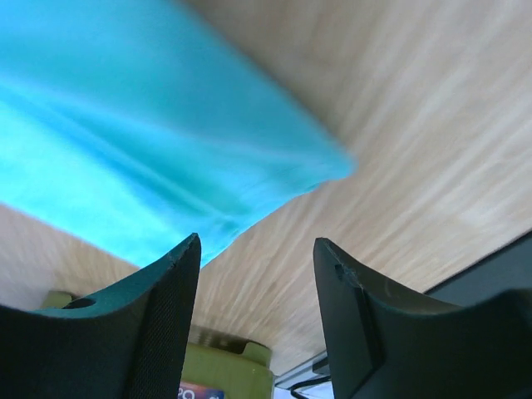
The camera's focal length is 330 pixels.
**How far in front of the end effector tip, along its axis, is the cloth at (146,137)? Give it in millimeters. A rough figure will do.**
Approximately 63 mm

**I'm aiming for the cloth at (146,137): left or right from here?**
Left

